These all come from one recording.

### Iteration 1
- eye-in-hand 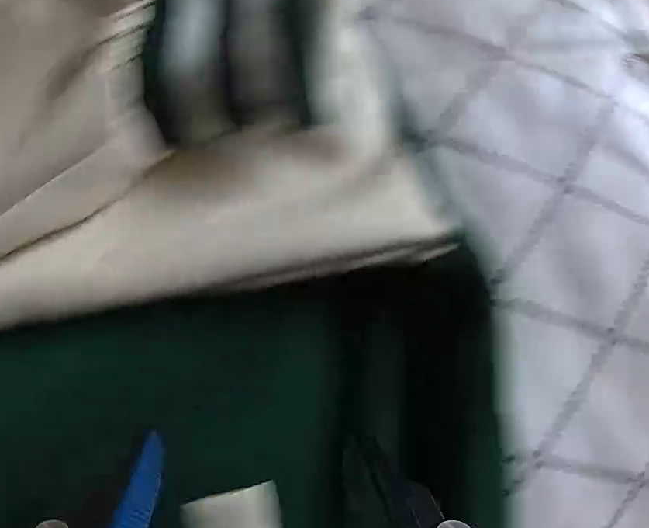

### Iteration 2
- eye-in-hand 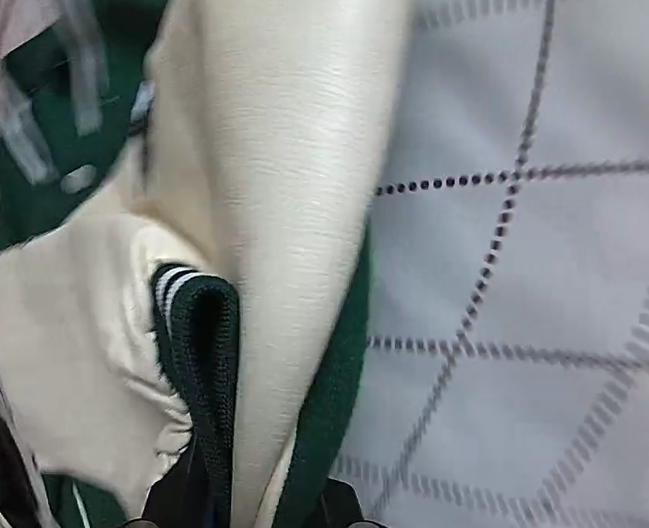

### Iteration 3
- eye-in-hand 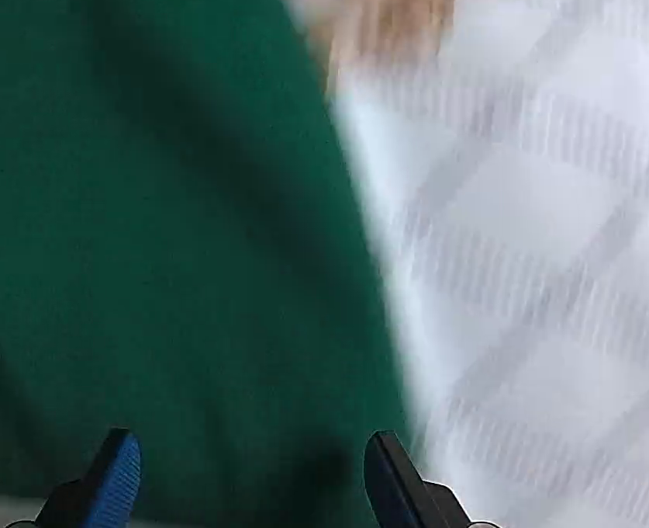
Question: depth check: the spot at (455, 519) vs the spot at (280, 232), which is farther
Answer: The spot at (280, 232)

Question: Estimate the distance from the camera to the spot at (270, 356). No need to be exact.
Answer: Approx. 15cm

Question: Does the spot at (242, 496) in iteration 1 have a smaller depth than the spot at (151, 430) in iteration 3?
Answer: Yes

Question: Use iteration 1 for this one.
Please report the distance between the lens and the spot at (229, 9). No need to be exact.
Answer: Approx. 14cm

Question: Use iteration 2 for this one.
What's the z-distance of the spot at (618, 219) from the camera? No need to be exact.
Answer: Approx. 8cm

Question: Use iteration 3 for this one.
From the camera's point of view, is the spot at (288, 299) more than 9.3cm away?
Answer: Yes

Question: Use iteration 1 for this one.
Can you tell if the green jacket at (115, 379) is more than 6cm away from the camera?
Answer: Yes

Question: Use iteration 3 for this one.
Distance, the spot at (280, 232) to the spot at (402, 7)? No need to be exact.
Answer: Approx. 9cm

